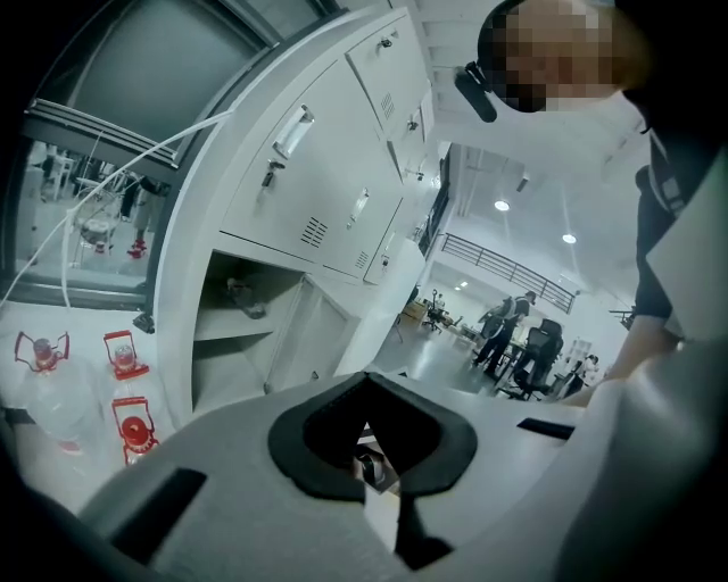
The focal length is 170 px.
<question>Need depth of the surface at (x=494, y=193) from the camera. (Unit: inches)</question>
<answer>155.0 inches</answer>
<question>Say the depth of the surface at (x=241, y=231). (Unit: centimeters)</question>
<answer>25.5 centimeters</answer>
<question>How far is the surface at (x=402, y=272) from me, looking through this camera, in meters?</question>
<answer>1.057 meters</answer>
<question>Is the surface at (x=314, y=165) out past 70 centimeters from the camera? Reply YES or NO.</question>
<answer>NO</answer>
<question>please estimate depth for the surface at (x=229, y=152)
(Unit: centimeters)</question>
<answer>18.6 centimeters</answer>
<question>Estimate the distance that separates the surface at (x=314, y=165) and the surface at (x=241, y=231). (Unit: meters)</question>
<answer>0.201 meters</answer>
